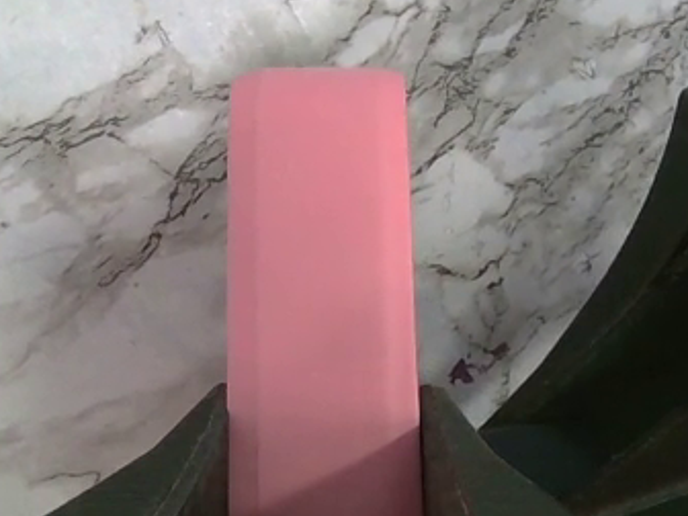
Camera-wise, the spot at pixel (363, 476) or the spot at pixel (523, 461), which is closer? spot at pixel (363, 476)
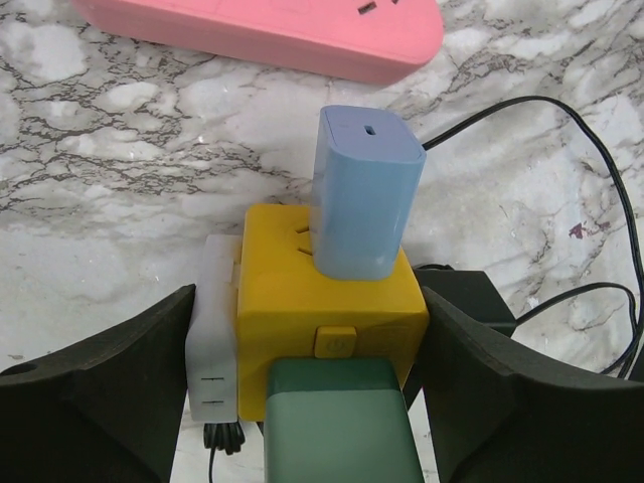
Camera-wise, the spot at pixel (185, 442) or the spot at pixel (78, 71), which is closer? spot at pixel (78, 71)
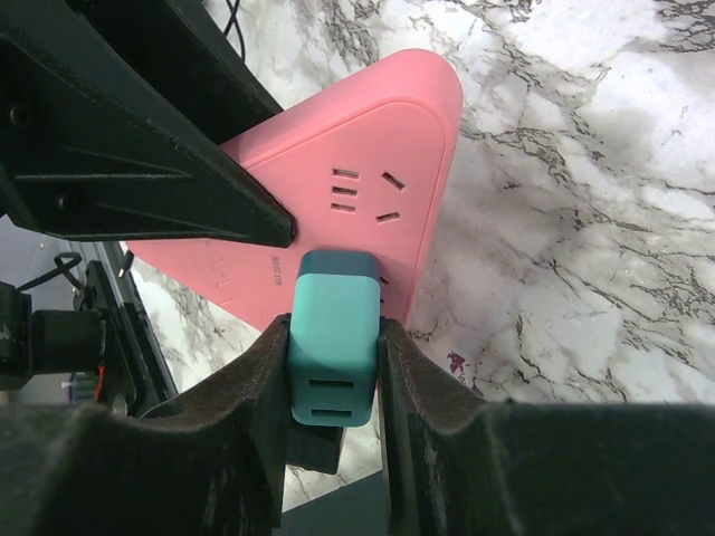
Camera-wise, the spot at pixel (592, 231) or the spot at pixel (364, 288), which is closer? spot at pixel (364, 288)
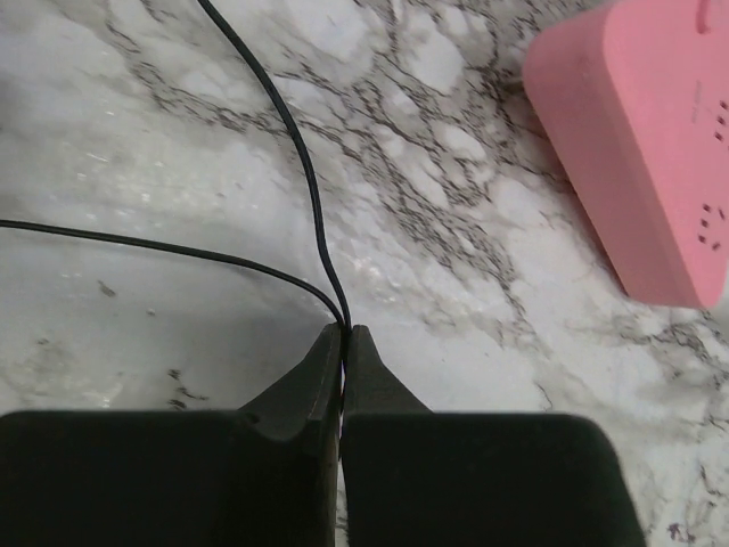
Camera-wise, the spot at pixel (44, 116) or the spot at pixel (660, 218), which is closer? spot at pixel (44, 116)
